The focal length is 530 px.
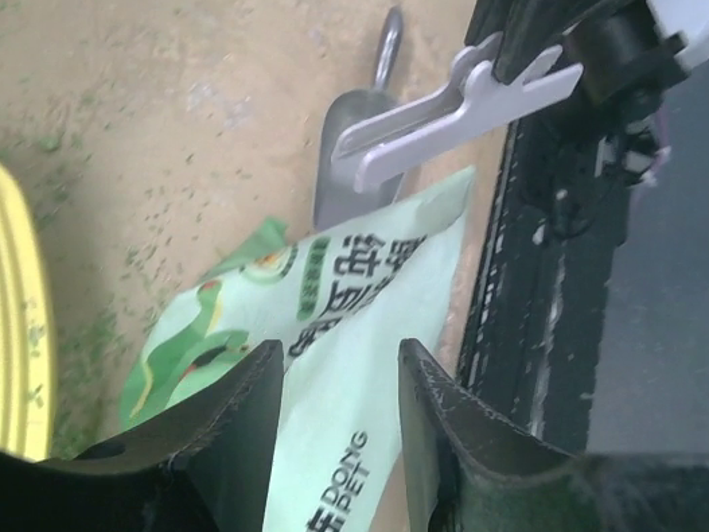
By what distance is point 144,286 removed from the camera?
0.41 m

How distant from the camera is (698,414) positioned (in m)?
0.46

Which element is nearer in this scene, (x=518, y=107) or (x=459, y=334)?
(x=518, y=107)

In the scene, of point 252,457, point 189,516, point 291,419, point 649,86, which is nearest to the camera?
point 189,516

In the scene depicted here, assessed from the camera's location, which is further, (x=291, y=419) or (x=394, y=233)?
(x=394, y=233)

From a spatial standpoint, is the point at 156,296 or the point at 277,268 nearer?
the point at 277,268

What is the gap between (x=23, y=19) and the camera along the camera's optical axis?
45.4 cm

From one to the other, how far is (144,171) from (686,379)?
51.1 centimetres

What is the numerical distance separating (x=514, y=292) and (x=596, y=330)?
0.08 meters

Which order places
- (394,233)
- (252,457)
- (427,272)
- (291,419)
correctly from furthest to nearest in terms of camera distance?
1. (394,233)
2. (427,272)
3. (291,419)
4. (252,457)

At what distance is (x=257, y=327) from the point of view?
12.20 inches

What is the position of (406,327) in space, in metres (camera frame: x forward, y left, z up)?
(0.245, -0.025, -0.029)

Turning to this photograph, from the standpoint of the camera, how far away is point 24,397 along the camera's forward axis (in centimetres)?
30.5

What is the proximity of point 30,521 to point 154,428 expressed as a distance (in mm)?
45

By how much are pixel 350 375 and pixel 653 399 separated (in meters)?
0.35

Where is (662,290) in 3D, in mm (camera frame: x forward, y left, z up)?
(482, -291, -23)

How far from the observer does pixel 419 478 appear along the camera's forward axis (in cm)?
9.5

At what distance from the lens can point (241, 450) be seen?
93mm

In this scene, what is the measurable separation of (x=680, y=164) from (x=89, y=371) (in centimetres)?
57.6

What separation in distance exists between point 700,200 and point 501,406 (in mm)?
303

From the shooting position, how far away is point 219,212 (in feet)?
1.45

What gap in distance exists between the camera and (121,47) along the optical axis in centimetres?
46.3

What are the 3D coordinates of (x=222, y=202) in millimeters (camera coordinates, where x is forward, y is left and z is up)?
(443, 111, 53)
